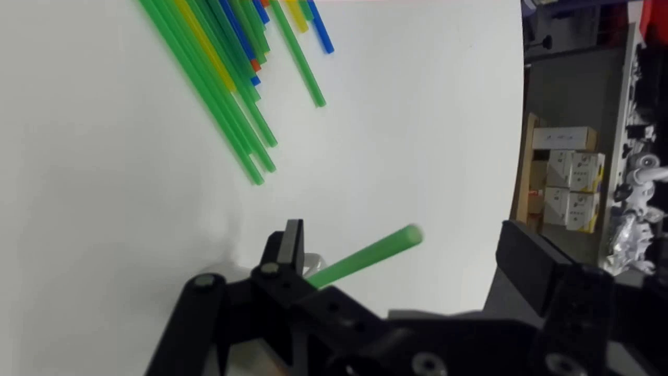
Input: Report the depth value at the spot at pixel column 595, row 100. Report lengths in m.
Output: The spot at pixel column 595, row 100 sits about 1.757 metres away.
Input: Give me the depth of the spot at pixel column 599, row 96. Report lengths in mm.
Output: Looks like 1749 millimetres.
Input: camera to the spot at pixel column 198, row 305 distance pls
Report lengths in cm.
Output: Looks like 9.5 centimetres.
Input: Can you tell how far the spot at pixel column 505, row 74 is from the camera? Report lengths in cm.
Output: It's 68.5 centimetres away.
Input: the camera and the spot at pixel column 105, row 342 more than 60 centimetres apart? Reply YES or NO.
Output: NO.
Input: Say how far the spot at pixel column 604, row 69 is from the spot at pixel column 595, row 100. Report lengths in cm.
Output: The distance is about 16.6 centimetres.
